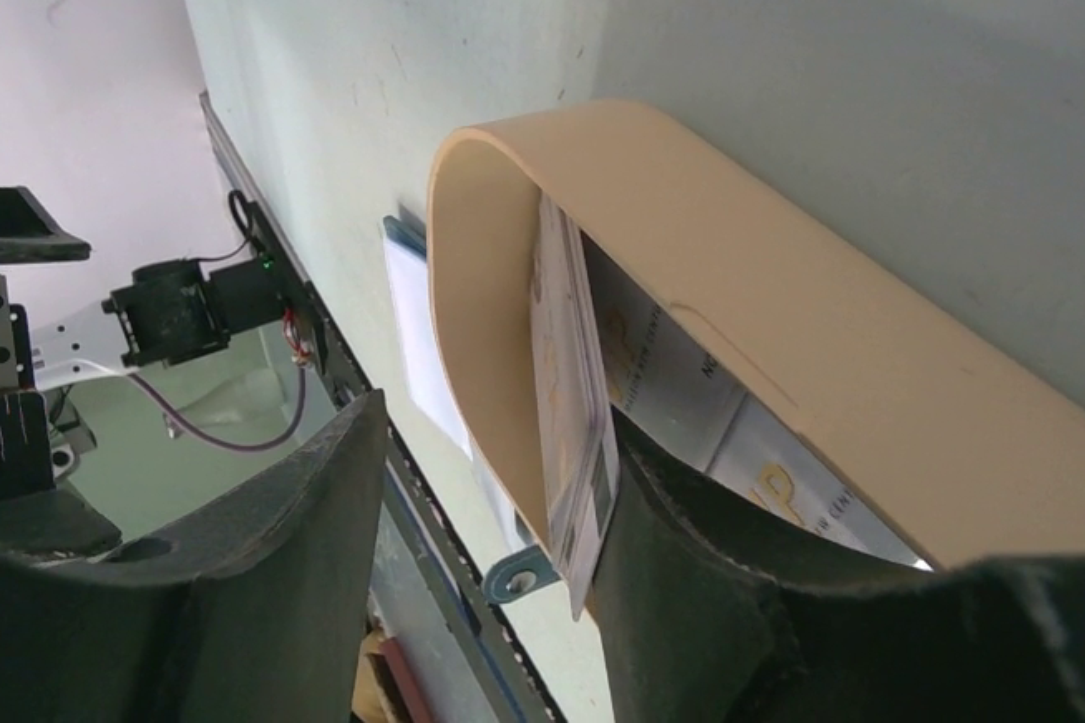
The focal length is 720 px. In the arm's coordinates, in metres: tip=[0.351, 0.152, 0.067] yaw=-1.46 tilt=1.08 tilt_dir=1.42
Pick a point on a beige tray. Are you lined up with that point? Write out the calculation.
Beige tray: at (992, 473)
Where the gripper would land if it went straight down: (616, 354)
Error right in the image ≈ 0.076 m
Error up in the image ≈ 0.040 m (as if seen from straight overhead; perspective puts the point's pixel below the landing spot)
Image right, in the arm's axes = (cos(yaw), sin(yaw)) = (cos(-1.46), sin(-1.46)) = (0.111, -0.994)
Image up, in the arm's axes = (-sin(yaw), cos(yaw)) = (0.994, 0.111)
Move = error right × image right + error up × image up = 0.076 × (0.111, -0.994) + 0.040 × (0.994, 0.111) = (0.048, -0.071) m
Goal = tip + move = (0.351, 0.152) + (0.048, -0.071) = (0.399, 0.081) m
Length of the move = √(0.048² + (-0.071)²) = 0.086 m
Lined up (within 0.02 m)? 0.086 ≥ 0.02, so no
